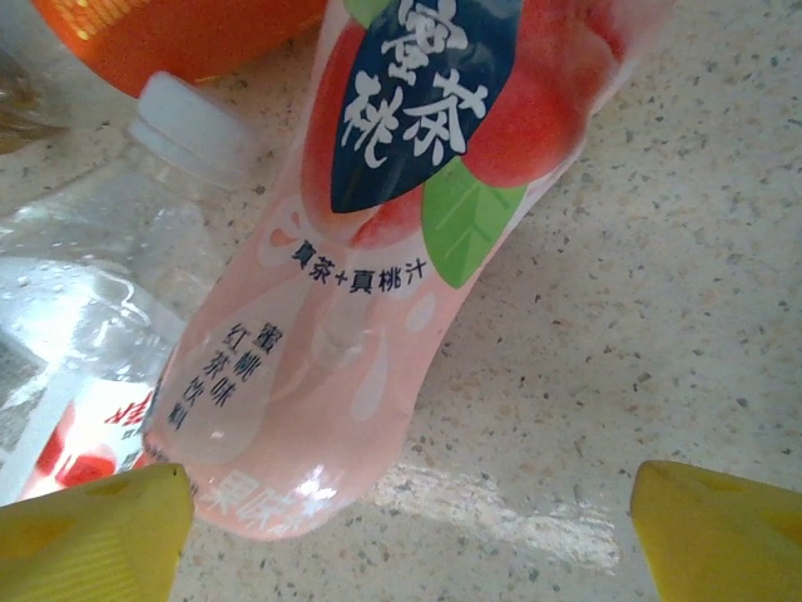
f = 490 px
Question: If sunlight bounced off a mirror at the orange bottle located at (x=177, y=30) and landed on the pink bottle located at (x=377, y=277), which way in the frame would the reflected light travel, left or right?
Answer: right

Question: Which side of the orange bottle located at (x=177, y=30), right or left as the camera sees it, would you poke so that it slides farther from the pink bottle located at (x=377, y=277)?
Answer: right

